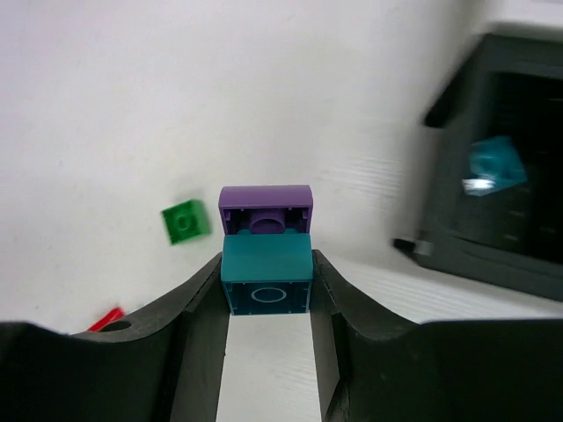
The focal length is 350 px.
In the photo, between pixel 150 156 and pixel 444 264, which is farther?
pixel 150 156

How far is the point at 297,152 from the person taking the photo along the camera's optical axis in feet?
0.969

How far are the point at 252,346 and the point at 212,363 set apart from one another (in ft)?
0.693

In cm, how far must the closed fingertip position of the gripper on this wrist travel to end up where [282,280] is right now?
2.9

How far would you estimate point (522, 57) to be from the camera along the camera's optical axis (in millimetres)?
147

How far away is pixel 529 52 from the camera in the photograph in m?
0.146

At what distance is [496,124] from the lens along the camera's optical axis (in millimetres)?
205

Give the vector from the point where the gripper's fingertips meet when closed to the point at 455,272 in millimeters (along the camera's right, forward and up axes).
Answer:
(80, 1, -6)

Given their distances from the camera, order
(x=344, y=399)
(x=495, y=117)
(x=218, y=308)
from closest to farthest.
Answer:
(x=344, y=399) < (x=218, y=308) < (x=495, y=117)

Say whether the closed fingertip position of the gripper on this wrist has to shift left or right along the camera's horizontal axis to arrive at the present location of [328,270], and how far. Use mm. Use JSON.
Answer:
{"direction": "right", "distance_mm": 20}

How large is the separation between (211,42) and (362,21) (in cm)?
13.4

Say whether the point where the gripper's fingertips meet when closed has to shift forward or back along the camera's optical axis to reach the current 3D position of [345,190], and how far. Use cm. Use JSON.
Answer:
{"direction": "forward", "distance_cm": 13.8}

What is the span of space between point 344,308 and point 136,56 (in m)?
0.335

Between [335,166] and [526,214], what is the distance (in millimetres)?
142

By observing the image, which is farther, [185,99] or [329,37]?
[185,99]

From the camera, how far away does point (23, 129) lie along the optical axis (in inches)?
13.90

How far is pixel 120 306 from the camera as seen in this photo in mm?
328

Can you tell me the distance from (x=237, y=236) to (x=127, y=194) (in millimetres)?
237

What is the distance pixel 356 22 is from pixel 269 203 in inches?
9.28

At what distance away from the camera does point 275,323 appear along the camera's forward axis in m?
0.297

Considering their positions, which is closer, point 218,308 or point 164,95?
point 218,308

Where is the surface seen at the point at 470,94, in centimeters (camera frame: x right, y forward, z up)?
(8.2, 15.0, 5.2)

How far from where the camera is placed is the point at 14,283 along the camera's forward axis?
0.353 meters

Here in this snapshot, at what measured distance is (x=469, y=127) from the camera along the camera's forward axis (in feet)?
0.490

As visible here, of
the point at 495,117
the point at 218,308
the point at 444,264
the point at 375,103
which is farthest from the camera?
the point at 375,103

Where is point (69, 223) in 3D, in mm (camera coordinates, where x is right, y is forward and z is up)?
(-211, 340, -10)

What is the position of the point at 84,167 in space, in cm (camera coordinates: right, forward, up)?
(-19.5, 33.8, 4.5)
